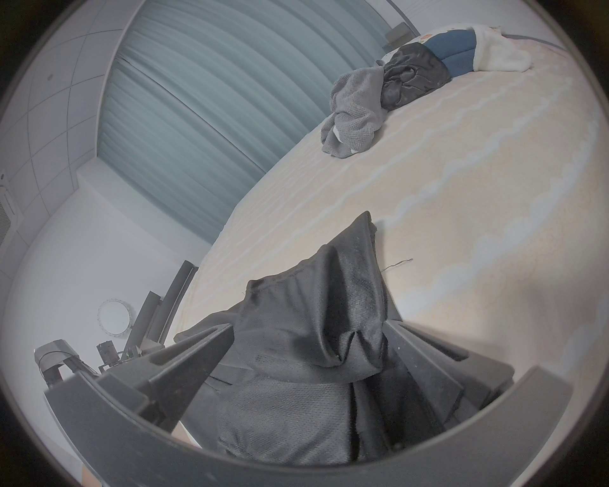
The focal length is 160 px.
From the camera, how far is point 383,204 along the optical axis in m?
0.15

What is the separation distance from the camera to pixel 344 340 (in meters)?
0.10

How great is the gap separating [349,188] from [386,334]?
183mm

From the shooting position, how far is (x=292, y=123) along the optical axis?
1206 millimetres

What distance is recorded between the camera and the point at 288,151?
4.586 feet

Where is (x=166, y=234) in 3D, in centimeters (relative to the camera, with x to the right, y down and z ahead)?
(-198.6, -12.6, 194.1)

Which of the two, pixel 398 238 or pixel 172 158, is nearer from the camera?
pixel 398 238

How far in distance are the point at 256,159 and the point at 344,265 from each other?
1.65 metres

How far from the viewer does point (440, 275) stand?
0.08m

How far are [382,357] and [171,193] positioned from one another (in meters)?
2.57

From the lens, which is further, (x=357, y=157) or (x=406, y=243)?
(x=357, y=157)

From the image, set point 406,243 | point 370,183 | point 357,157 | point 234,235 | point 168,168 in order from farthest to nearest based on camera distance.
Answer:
point 168,168, point 234,235, point 357,157, point 370,183, point 406,243

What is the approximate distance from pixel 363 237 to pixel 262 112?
155.2 cm

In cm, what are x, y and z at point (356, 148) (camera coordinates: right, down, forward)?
(8.9, -16.1, 24.8)

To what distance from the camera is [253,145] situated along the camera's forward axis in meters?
1.36

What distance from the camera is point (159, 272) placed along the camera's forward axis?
1.80 meters

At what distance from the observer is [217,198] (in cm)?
182.0

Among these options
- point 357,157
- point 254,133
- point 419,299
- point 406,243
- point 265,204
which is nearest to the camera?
point 419,299

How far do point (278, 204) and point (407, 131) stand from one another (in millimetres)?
320

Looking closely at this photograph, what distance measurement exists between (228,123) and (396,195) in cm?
168.4

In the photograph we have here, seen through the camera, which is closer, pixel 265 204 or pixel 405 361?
pixel 405 361

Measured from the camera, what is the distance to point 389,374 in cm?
7.2

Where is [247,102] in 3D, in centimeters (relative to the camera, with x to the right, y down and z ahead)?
(-48.0, -119.3, 107.9)
